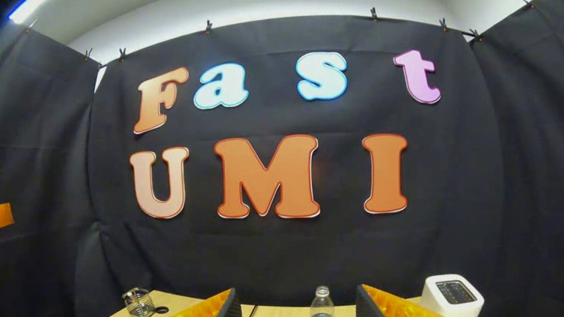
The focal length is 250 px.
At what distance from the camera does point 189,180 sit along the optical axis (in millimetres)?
844

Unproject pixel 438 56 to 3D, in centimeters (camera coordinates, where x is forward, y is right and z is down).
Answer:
(74.8, 58.9, -49.1)

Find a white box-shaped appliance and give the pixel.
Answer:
[451, 296]

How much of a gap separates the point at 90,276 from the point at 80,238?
205mm

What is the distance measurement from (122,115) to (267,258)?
94.8 centimetres

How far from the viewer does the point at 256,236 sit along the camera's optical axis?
2.534ft

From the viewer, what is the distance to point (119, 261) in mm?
854

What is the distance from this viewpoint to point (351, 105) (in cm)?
76.5

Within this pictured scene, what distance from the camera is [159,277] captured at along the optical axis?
820 millimetres

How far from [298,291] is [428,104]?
0.870 meters

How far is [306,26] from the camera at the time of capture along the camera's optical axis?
0.837 meters

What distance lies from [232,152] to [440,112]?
2.412 ft

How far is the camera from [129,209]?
2.906ft

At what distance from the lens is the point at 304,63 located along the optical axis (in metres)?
0.814

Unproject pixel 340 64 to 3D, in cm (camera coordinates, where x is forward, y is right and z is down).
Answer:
(79.4, 19.8, -38.1)
